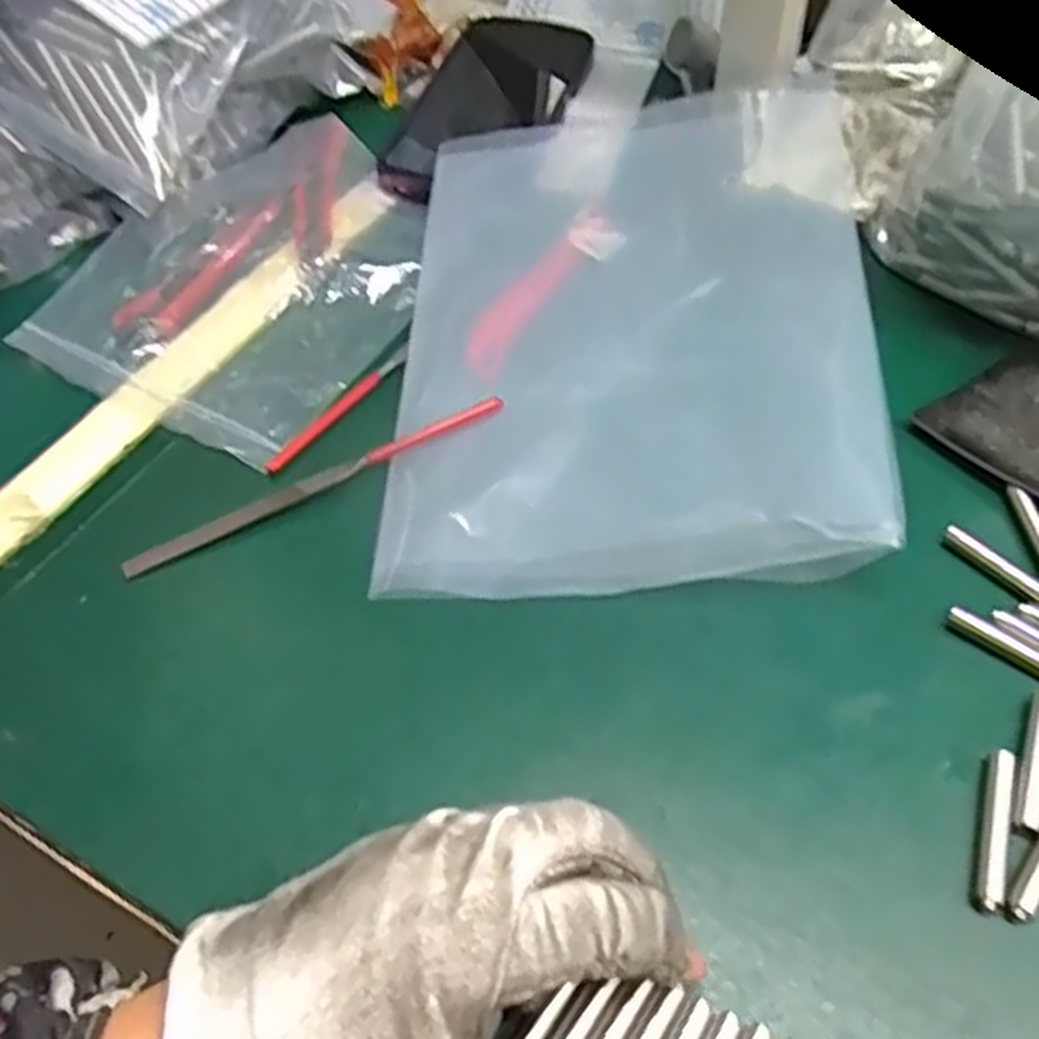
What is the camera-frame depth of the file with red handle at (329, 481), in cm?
37.7
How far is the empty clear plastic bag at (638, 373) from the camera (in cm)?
41.0
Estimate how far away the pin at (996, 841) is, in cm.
28.2
